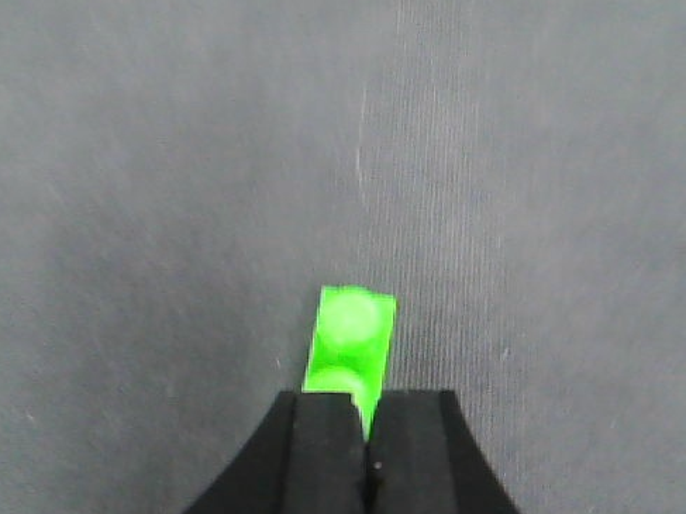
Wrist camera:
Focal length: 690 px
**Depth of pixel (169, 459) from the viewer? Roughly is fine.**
Somewhere near 30cm.

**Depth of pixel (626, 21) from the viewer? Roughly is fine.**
Somewhere near 35cm.

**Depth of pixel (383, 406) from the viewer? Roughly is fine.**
Somewhere near 11cm.

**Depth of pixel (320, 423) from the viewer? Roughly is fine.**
Somewhere near 10cm.

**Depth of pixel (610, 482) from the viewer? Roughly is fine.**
Somewhere near 29cm.

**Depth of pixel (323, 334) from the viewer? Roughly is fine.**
Somewhere near 28cm.

